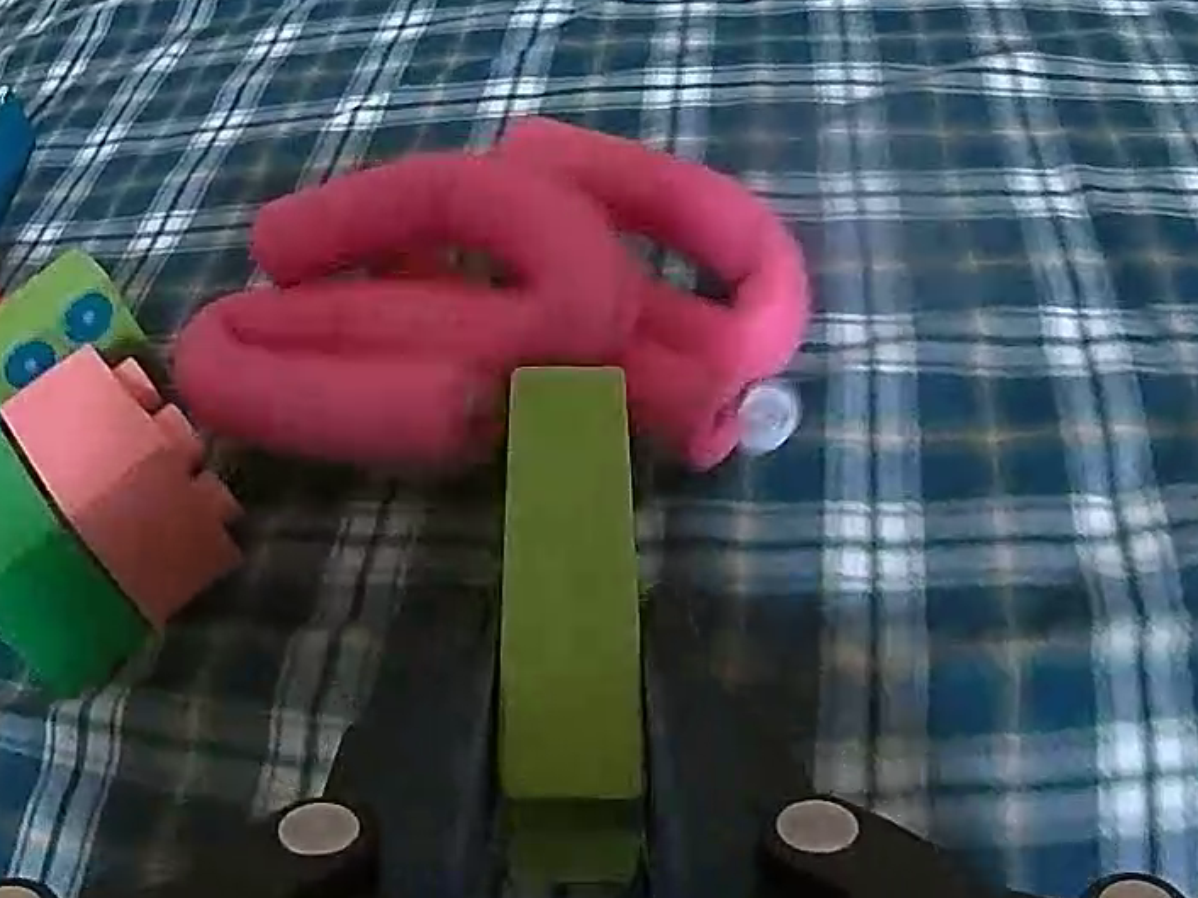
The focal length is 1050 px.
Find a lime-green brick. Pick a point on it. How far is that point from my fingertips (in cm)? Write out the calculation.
Where the fingertips would meet: at (588, 643), depth ≈ 12.9 cm
Lime-green brick: at (569, 622), depth ≈ 11.0 cm
Forward = object depth - fingertip depth = 11.0 - 12.9 = -1.9 cm
Right of the fingertips ≈ -0.2 cm
Down from the fingertips ≈ -0.8 cm
Distance = sqrt(forward^2 + right^2 + down^2) = sqrt((-1.9)^2 + (-0.2)^2 + (-0.8)^2) = 2.1 cm
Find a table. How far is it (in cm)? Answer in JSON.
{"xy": [1168, 265], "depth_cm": 17.2}
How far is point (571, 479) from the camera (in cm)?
12.6
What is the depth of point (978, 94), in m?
0.213
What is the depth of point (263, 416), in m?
0.149
